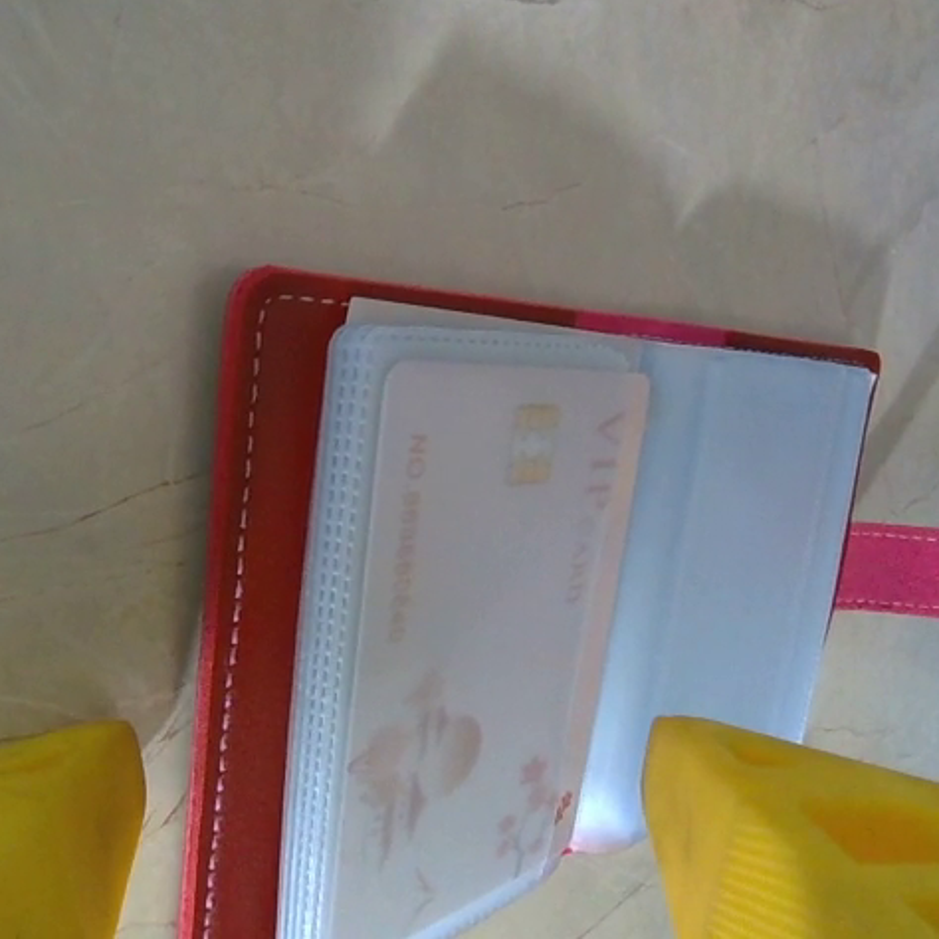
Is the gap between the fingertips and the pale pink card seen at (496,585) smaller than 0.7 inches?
no
